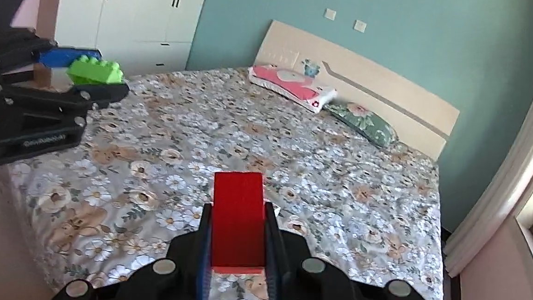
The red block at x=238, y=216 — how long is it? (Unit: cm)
about 3.9 centimeters
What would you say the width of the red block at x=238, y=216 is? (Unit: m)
about 0.020 meters
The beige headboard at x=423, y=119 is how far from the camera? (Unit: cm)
about 183.1 centimeters
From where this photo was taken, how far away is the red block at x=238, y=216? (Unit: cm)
about 10.4 centimeters
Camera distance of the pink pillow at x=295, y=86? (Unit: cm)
about 200.7 centimeters
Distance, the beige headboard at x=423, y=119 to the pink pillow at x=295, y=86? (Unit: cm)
about 105.0 centimeters
